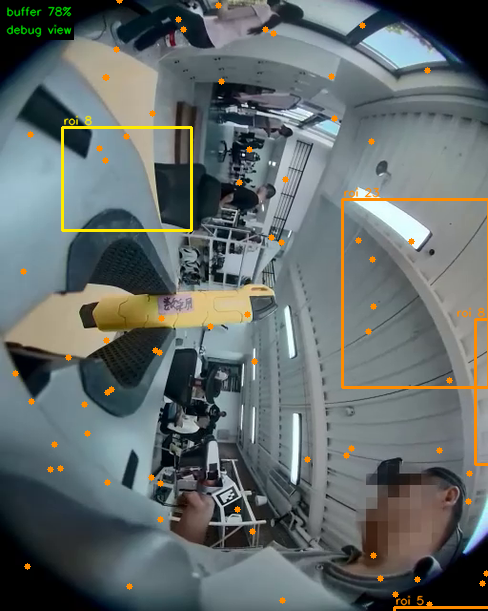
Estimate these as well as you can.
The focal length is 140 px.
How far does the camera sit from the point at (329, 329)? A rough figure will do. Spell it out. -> two hundred eighteen centimetres
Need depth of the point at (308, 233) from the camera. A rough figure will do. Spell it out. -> three hundred two centimetres
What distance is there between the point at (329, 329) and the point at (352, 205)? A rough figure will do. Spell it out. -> two hundred four centimetres
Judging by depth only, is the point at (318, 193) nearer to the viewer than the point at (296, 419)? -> no
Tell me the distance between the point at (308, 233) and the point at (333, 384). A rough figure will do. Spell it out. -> three hundred fourteen centimetres
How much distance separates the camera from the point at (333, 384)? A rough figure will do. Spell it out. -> one hundred eighty-two centimetres
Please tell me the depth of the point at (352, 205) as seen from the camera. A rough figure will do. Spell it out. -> one hundred sixty-three centimetres
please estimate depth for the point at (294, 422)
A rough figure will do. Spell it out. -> one hundred ninety-three centimetres
